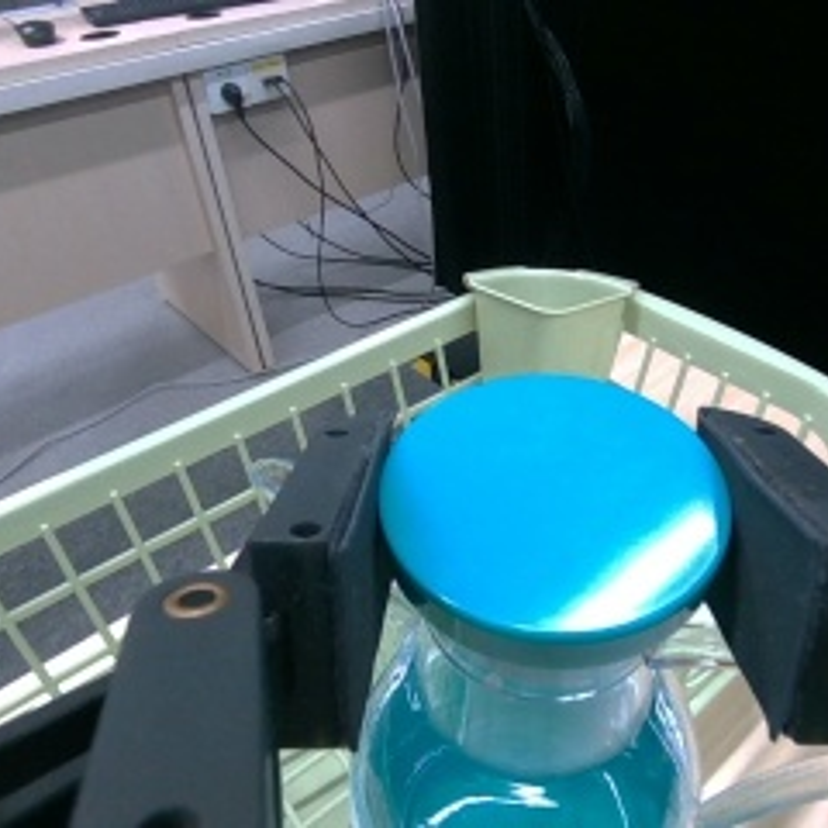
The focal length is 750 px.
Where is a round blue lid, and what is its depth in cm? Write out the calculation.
Position in the image: (553, 501)
Edges: (381, 508), (729, 508)
Size in pixels = 729 − 381 = 348 px
Physical size ≈ 3.9 cm
Depth = focal length × physical size / size in pixels = 750 × 3.9 / 348 = 8.4 cm
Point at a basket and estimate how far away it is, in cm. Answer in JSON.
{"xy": [67, 567], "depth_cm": 32.7}
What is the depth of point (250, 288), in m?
1.65
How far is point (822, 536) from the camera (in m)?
0.07
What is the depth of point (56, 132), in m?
1.29
